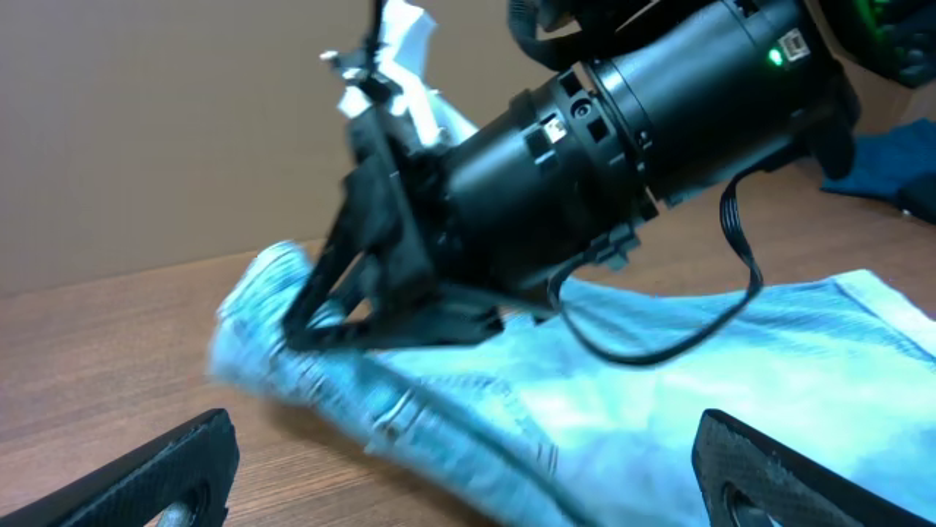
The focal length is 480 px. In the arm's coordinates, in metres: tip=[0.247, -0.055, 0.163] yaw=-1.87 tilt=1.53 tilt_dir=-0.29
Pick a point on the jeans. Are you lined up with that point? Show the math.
Jeans: at (629, 382)
Spot straight below the gripper: below the picture
Offset right in the picture ≈ 0.104 m
Offset up in the picture ≈ 0.193 m
Picture right, in the arm's axes = (cos(yaw), sin(yaw)) = (cos(-1.87), sin(-1.87)) = (-0.295, -0.956)
Picture up, in the arm's axes = (-sin(yaw), cos(yaw)) = (0.956, -0.295)
Move = offset right · picture right + offset up · picture up = 0.104 · (-0.295, -0.956) + 0.193 · (0.956, -0.295) = (0.154, -0.156) m
New position = tip + move = (0.247, -0.055) + (0.154, -0.156) = (0.401, -0.211) m
Length of the move = √(0.154² + (-0.156)²) = 0.219 m
Lined up (within 0.02 m)? 0.219 ≥ 0.02, so no
